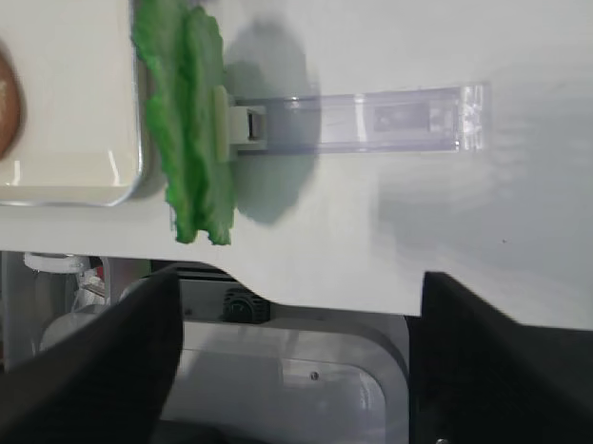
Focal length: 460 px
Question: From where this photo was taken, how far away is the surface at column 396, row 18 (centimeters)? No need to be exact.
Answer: 26

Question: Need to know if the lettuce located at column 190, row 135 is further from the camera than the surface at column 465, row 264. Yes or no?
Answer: no

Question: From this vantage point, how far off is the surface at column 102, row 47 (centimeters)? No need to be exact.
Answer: 30

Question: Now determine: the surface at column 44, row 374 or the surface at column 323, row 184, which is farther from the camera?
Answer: surface at column 323, row 184

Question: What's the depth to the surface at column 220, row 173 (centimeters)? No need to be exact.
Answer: 23

